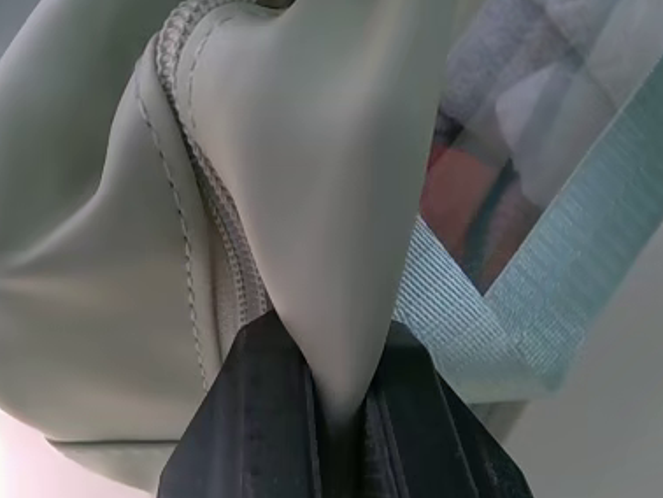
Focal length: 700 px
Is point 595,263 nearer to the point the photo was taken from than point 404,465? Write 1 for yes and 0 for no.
0

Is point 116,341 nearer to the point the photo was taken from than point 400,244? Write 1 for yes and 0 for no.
0

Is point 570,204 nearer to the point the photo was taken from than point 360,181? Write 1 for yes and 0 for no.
0

